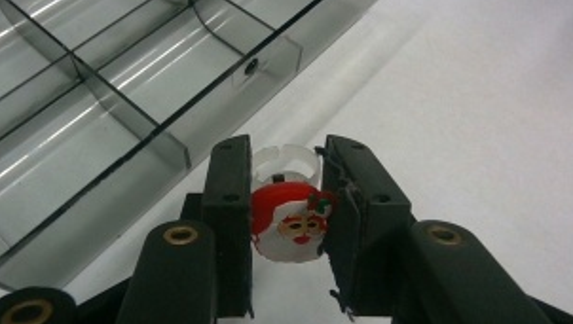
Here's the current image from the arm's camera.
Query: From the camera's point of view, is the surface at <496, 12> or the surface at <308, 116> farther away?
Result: The surface at <496, 12>
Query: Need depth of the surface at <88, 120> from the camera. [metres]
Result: Roughly 0.156 m
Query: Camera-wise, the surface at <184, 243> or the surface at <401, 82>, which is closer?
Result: The surface at <184, 243>
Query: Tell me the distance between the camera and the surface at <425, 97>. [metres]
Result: Roughly 0.181 m
